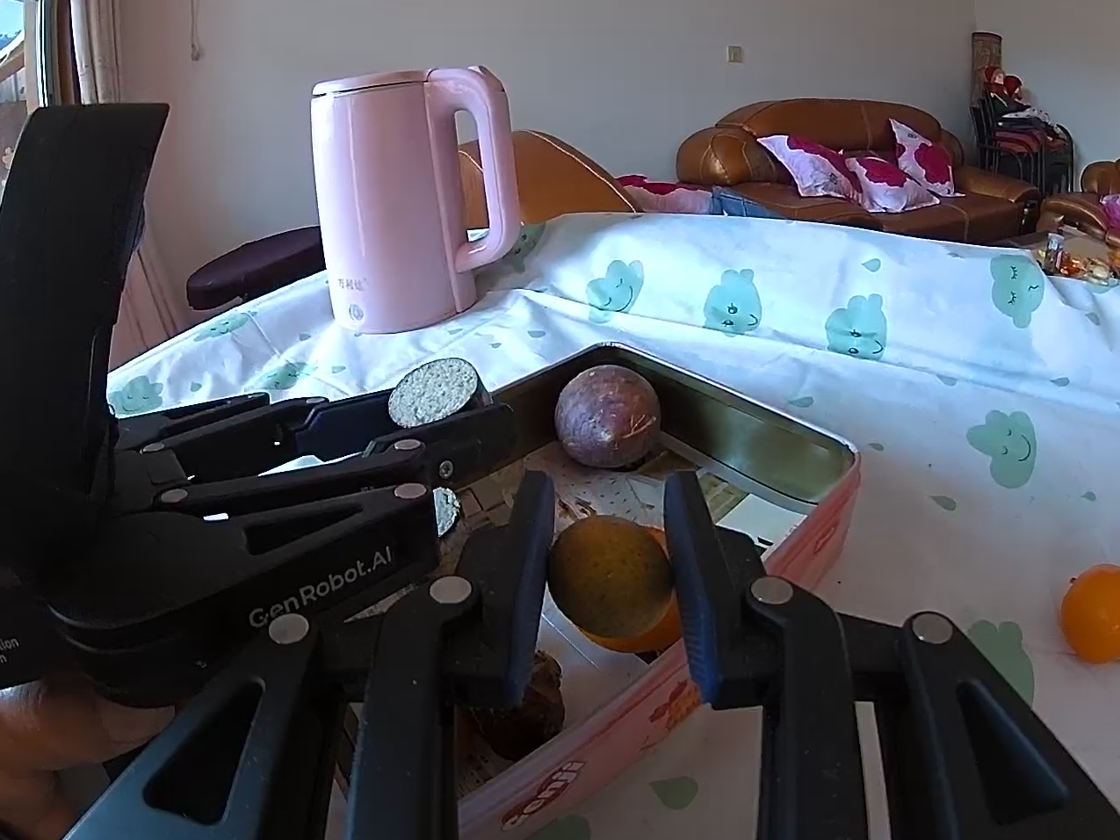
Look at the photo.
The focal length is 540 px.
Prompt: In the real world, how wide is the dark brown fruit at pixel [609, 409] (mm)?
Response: 47 mm.

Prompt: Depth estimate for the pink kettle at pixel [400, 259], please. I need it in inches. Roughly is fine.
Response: 16 in.

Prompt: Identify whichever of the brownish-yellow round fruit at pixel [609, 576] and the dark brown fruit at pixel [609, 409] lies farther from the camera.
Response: The dark brown fruit.

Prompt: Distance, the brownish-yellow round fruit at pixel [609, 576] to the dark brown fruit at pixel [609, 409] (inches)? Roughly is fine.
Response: 5 in.

